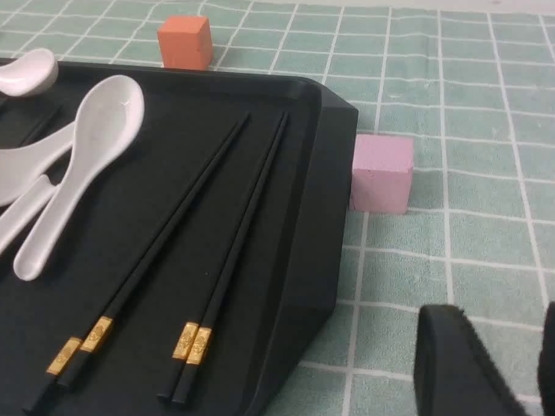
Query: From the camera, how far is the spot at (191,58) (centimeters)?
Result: 49.4 cm
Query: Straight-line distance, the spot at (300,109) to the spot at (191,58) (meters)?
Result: 0.121 m
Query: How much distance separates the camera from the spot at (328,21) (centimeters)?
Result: 60.4 cm
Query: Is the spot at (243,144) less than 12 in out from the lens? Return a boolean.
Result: false
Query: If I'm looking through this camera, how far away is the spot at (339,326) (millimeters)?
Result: 295 mm
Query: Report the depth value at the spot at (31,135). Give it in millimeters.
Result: 435 mm
